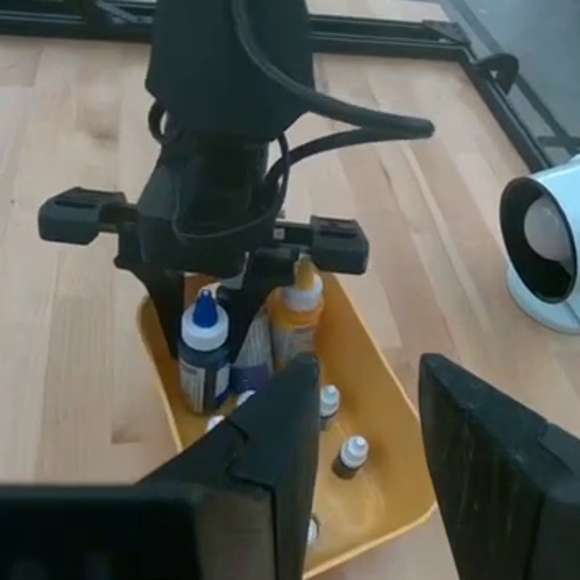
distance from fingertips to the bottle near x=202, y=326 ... 9 in.
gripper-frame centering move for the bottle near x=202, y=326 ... Left: 3 in, down: 3 in.
